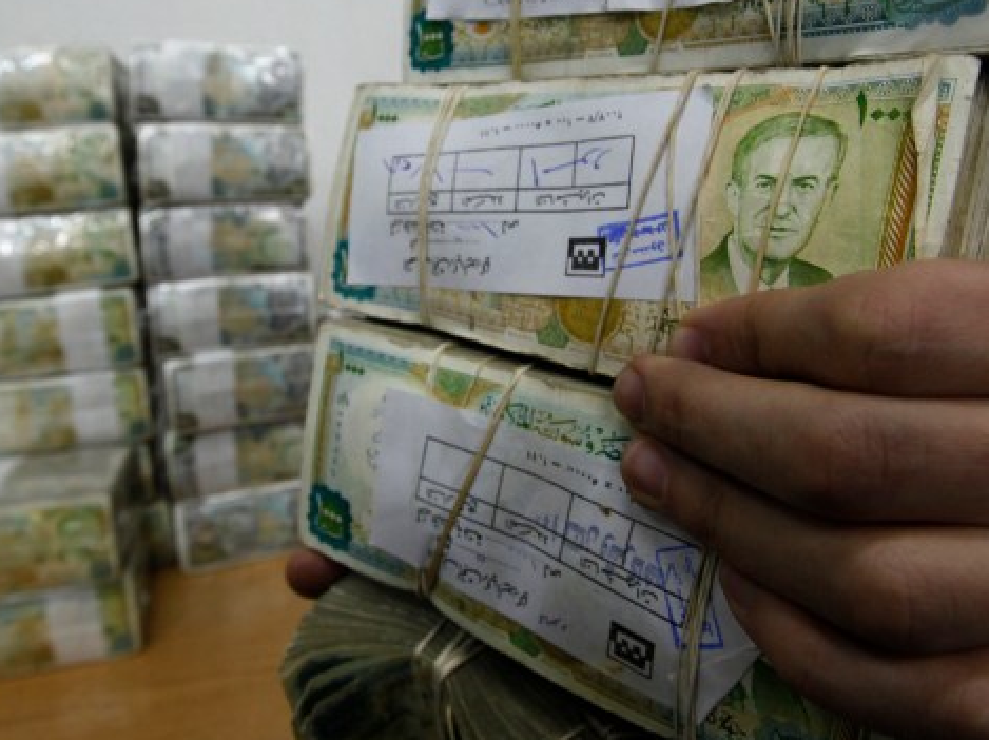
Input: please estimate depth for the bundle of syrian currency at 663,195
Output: Close to 0.211 meters.
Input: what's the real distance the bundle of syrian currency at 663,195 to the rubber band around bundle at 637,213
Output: Somewhere around 0.008 meters.
